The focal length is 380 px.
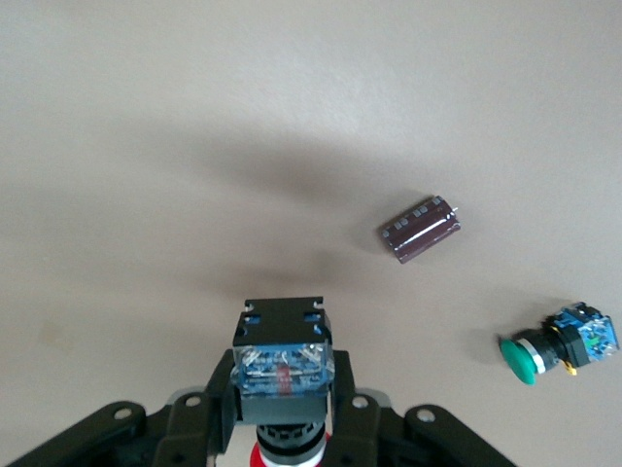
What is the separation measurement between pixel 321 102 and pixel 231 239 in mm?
125

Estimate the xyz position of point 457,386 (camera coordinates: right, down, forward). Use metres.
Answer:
(0.129, 0.136, 0.334)

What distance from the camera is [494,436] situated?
1.145 ft

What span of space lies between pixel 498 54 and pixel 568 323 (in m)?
0.214

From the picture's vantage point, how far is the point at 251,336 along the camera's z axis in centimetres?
14.3

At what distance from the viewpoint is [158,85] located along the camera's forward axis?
270 millimetres

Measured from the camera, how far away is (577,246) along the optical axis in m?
0.298

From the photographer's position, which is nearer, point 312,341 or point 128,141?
point 312,341

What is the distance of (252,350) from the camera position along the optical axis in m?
0.137

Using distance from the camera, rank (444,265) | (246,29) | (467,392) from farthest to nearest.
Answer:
(467,392), (444,265), (246,29)

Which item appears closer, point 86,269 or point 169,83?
point 169,83

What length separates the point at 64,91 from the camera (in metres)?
0.272

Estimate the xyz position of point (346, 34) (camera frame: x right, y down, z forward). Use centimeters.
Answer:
(2.3, -13.9, 26.0)

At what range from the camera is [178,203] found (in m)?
0.293

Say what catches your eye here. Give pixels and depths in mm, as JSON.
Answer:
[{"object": "brown capacitor", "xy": [418, 230], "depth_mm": 273}, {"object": "green-capped button", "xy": [558, 343], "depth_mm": 299}]

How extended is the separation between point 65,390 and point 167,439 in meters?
0.323

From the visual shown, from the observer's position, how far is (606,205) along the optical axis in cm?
28.9
